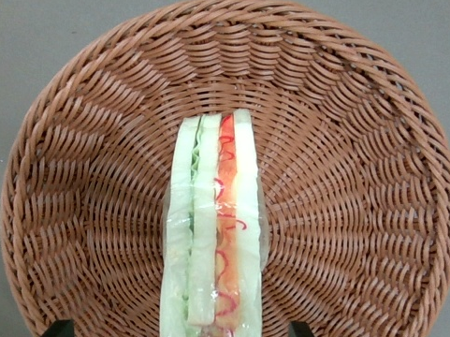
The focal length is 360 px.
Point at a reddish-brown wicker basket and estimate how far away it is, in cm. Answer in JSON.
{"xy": [357, 196], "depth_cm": 26.6}
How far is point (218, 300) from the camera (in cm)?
16.6
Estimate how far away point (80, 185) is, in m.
0.265
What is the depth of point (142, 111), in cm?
25.6
